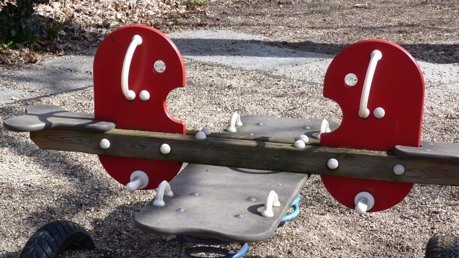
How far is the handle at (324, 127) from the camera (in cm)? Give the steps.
Endpoints: (325, 119), (319, 139)
Actual size ≈ 7.9 cm
Apparent size = √((325 − 319)² + (139 − 119)²) = 21 px
Focal length ≈ 1200 px
Depth = focal length × actual size / apparent size = 1200 × 7.9 / 21 = 451.4 cm
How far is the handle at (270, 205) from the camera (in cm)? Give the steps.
Endpoints: (274, 190), (265, 216)
Actual size ≈ 8.6 cm
Apparent size = √((274 − 265)² + (216 − 190)²) = 28 px
Depth = focal length × actual size / apparent size = 1200 × 8.6 / 28 = 368.6 cm
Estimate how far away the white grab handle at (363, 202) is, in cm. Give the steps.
Endpoints: (363, 191), (363, 213)
Actual size ≈ 7.4 cm
Apparent size = 213 − 191 = 22 px
Depth = focal length × actual size / apparent size = 1200 × 7.4 / 22 = 403.6 cm
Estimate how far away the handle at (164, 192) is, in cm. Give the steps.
Endpoints: (166, 181), (158, 206)
Actual size ≈ 8.4 cm
Apparent size = √((166 − 158)² + (206 − 181)²) = 26 px
Depth = focal length × actual size / apparent size = 1200 × 8.4 / 26 = 387.7 cm
